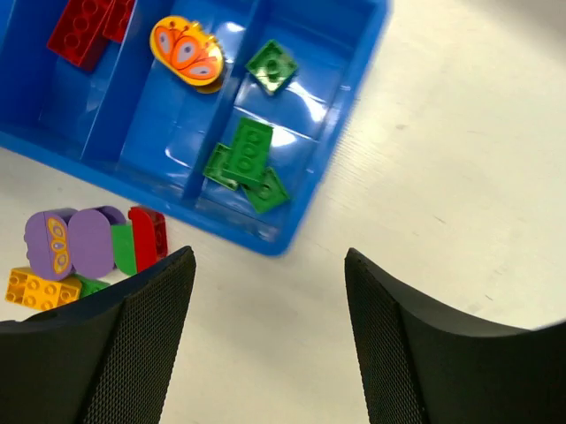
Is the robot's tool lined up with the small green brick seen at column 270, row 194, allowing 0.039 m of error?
No.
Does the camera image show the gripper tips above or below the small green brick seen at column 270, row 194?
Below.
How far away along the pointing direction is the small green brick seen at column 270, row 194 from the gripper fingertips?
Approximately 0.124 m.
